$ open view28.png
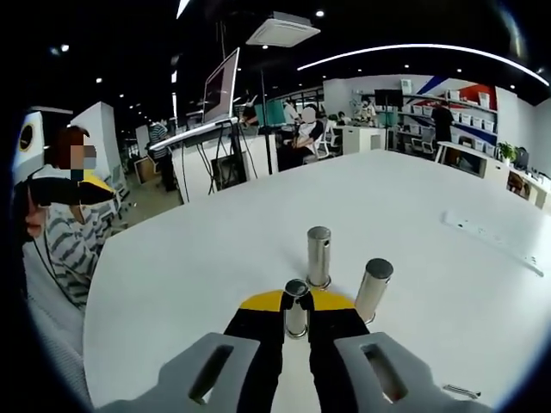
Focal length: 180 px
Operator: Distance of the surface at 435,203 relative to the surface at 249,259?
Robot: The surface at 249,259 and the surface at 435,203 are 0.37 m apart.
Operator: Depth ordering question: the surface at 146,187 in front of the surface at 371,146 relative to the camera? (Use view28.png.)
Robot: No.
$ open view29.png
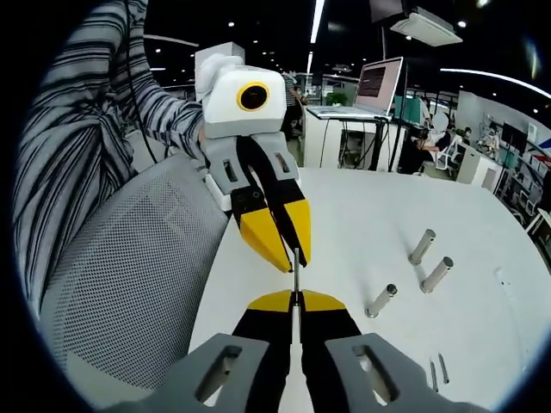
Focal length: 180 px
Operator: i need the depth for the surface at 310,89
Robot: The surface at 310,89 lies at roughly 3.88 m from the camera.
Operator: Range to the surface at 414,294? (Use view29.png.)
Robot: The camera depth at the surface at 414,294 is 0.20 m.
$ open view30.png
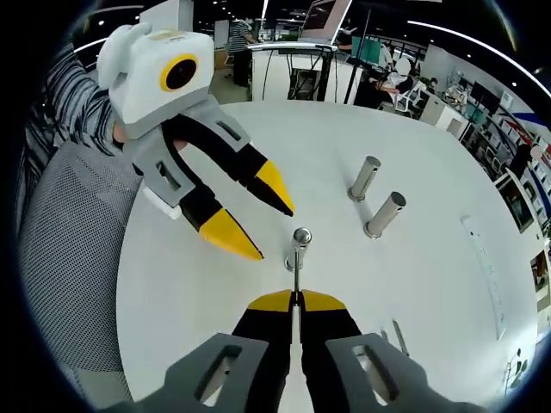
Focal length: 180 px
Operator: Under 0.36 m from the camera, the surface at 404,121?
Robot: No.
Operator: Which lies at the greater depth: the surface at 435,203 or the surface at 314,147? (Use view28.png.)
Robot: Comparing the surface at 435,203 with the surface at 314,147, the object at greater depth is the surface at 314,147.
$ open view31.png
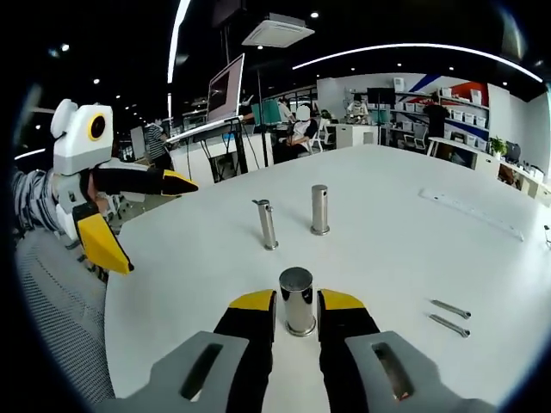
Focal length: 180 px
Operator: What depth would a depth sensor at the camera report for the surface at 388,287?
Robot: The distance between the camera and the surface at 388,287 comes out to 0.15 m.
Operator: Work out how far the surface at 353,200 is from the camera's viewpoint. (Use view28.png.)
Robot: Measured from the camera, the surface at 353,200 is 0.33 m away.
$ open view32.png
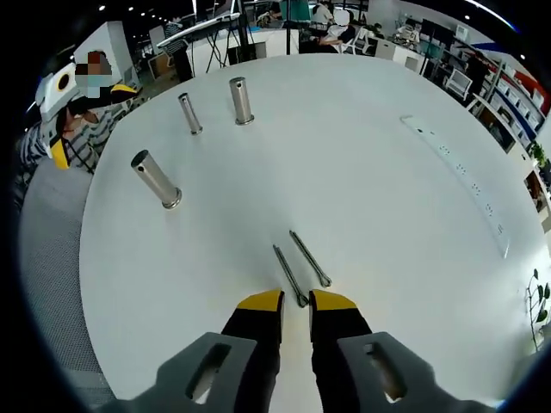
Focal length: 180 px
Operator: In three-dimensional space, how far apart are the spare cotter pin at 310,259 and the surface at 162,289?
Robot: distance from the spare cotter pin at 310,259 to the surface at 162,289 is roughly 0.13 m
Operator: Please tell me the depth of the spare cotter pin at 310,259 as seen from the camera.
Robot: The camera sees the spare cotter pin at 310,259 at a depth of 0.13 m.
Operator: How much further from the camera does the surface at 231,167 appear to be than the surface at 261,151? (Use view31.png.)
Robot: The difference in camera distance, the surface at 231,167 minus the surface at 261,151, is 0.57 m.
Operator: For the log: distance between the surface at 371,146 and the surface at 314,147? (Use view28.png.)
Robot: The distance of the surface at 371,146 from the surface at 314,147 is about 1.60 m.
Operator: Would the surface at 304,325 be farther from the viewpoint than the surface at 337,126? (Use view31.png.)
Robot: No.
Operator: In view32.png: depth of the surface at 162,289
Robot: From the lens, the surface at 162,289 is about 0.12 m away.
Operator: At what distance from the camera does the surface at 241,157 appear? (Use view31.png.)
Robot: The surface at 241,157 has a depth from the camera of 0.78 m.
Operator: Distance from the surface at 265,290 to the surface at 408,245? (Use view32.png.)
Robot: Going straight from the surface at 408,245 to the surface at 265,290 covers 0.13 m.
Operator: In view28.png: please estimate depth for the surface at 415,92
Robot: The distance from the camera to the surface at 415,92 is 3.32 m.
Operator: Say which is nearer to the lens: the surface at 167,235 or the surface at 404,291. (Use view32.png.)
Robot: For the surface at 167,235 versus the surface at 404,291, closer to the camera is the surface at 404,291.
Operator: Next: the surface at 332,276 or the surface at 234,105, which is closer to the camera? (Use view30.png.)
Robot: Comparing the surface at 332,276 and the surface at 234,105, the smaller distance from the camera belongs to the surface at 332,276.
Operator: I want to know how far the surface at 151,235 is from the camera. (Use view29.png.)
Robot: From where the picture was taken, the surface at 151,235 is about 0.19 m away.
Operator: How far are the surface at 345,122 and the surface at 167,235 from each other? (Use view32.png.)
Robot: Measured point to point, the surface at 345,122 and the surface at 167,235 are 0.25 m apart.
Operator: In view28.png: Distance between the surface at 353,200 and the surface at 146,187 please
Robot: The distance from the surface at 353,200 to the surface at 146,187 is 5.03 m.
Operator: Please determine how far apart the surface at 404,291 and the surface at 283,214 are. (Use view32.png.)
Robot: The actual distance between the surface at 404,291 and the surface at 283,214 is close to 0.13 m.
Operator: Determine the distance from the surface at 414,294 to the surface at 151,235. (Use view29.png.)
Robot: The segment joining the surface at 414,294 and the surface at 151,235 has a length of 0.38 m.
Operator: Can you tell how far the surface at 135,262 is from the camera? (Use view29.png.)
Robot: Relative to the camera, the surface at 135,262 sits at a depth of 0.16 m.
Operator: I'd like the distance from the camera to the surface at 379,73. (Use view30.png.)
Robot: The camera sees the surface at 379,73 at a depth of 1.67 m.
